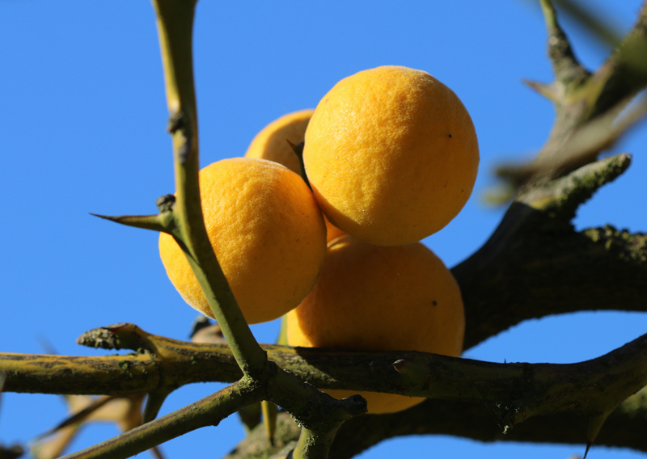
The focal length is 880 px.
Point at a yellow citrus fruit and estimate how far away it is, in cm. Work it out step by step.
Location: (391, 155)
Edges: (384, 66), (397, 244)
Size in pixels = √((397 − 384)² + (244 − 66)²) = 178 px
Actual size ≈ 3.9 cm
Distance from the camera = focal length × actual size / size in pixels = 880 × 3.9 / 178 = 19.3 cm
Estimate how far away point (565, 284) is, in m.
0.27
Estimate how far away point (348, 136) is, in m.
0.19
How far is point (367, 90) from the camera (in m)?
0.20
